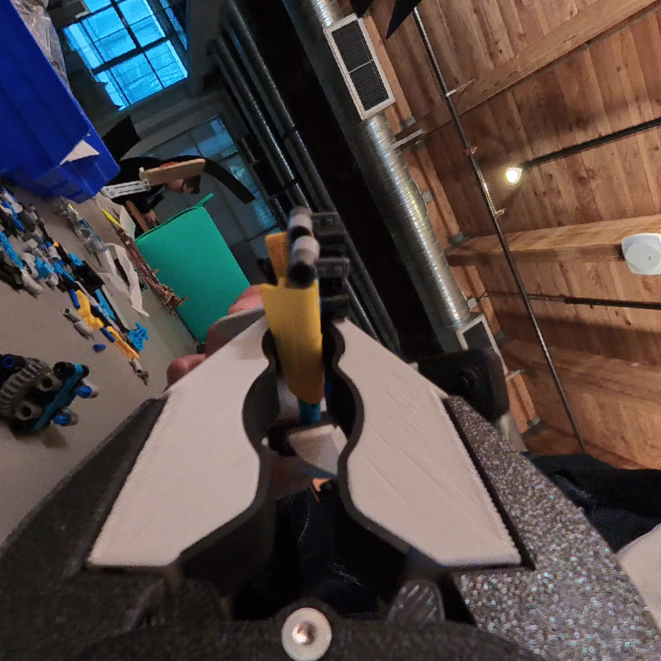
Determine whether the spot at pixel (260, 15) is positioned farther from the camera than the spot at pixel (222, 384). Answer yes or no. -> Yes
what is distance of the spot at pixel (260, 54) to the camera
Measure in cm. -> Its depth is about 512.4 centimetres.
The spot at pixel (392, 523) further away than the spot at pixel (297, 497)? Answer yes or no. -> No
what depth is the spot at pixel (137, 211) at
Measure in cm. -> The depth is 289.1 centimetres.
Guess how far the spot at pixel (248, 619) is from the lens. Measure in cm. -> Looks like 27.6 centimetres.
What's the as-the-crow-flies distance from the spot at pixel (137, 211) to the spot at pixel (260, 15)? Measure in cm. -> 343.9 centimetres
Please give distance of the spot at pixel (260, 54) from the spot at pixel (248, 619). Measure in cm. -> Around 591.3 centimetres.
